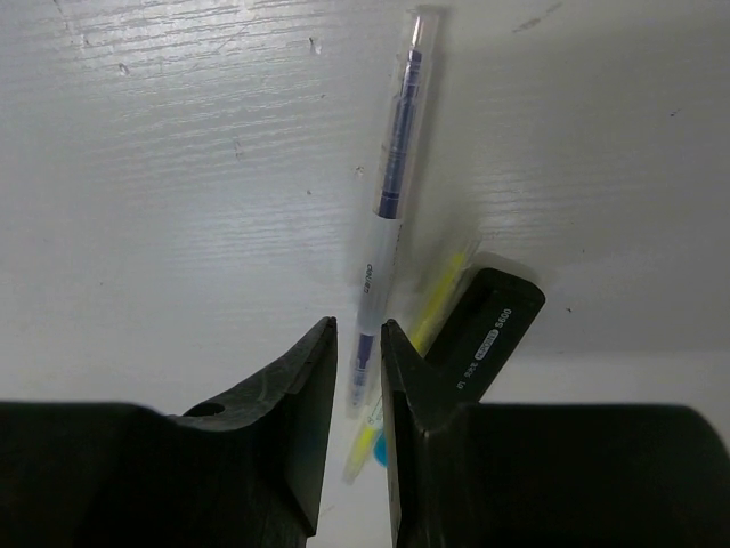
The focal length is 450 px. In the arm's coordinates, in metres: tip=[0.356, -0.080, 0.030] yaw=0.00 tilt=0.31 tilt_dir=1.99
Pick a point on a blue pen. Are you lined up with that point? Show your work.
Blue pen: pixel (414, 59)
Going straight down, the gripper lands at: (361, 311)
Error right in the picture ≈ 0.014 m
Error up in the picture ≈ 0.081 m
Picture right, in the arm's axes = (cos(yaw), sin(yaw)) = (cos(0.00), sin(0.00)) = (1.000, 0.000)
Picture up, in the arm's axes = (-sin(yaw), cos(yaw)) = (0.000, 1.000)
Move = error right × picture right + error up × picture up = 0.014 × (1.000, 0.000) + 0.081 × (0.000, 1.000) = (0.014, 0.081) m
Target = tip + move = (0.356, -0.080) + (0.014, 0.081) = (0.370, 0.001) m
Length of the move = √(0.014² + 0.081²) = 0.082 m
Lined up (within 0.02 m)? 0.082 ≥ 0.02, so no
